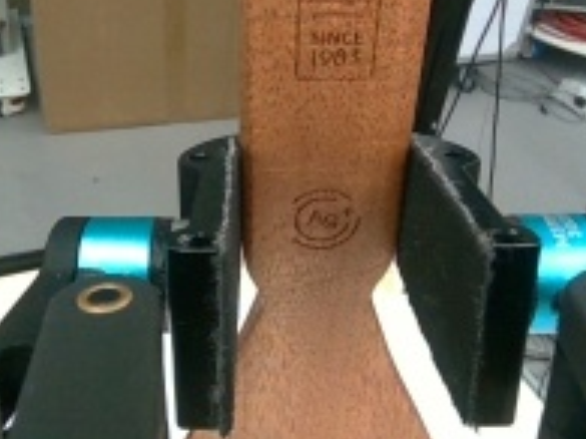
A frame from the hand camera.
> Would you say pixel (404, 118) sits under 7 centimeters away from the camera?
No
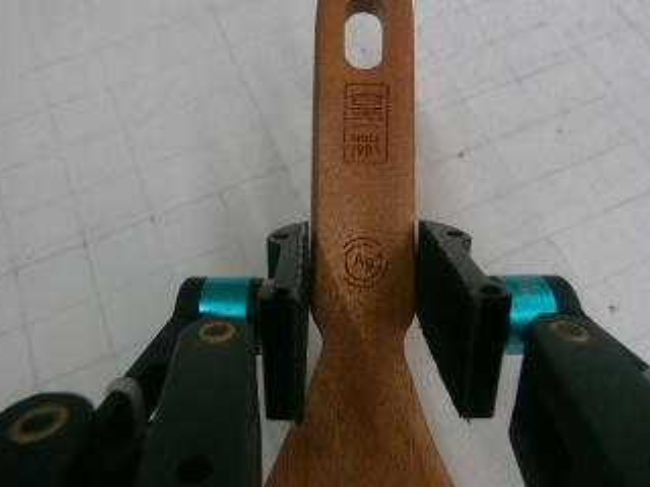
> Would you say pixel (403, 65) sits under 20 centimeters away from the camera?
Yes
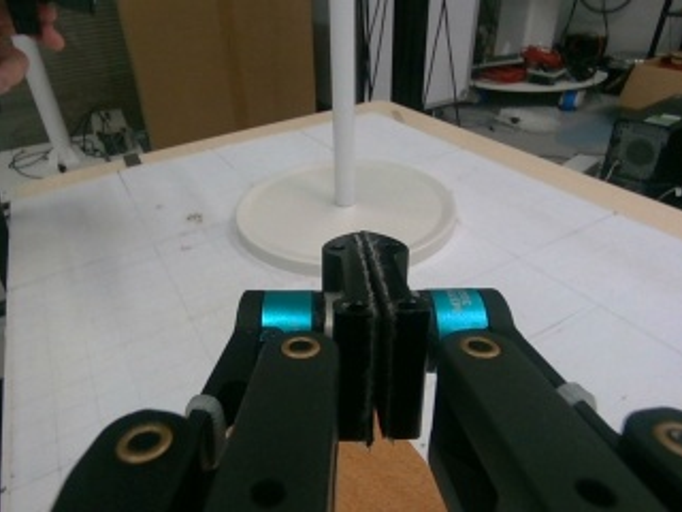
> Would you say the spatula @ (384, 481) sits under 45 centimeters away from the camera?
Yes
